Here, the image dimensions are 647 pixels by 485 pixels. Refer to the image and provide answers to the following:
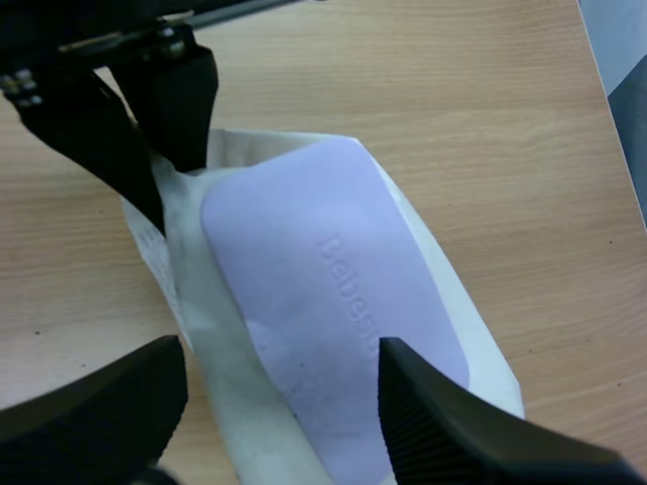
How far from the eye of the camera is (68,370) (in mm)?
181

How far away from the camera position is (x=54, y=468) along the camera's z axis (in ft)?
0.212

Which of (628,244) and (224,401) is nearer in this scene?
(224,401)

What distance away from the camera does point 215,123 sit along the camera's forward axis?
22.2 centimetres

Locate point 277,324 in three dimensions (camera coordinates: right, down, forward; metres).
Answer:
(-0.015, 0.027, 0.127)

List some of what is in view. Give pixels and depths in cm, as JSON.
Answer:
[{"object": "closed lid", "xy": [324, 293], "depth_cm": 13.0}]

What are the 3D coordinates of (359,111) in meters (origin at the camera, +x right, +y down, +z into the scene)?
(0.023, -0.081, 0.244)

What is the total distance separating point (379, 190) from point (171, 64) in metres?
0.077

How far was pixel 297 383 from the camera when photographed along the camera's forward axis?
0.420 feet

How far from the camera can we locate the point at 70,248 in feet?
0.629

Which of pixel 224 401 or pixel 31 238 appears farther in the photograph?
pixel 31 238

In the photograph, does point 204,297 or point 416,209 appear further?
point 416,209

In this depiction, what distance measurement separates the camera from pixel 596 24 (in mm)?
316

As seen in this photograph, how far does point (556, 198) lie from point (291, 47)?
0.202 meters

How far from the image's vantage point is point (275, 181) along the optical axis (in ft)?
0.435

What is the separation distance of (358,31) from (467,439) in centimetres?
25.7

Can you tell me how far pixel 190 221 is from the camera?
0.126m

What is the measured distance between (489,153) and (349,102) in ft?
0.327
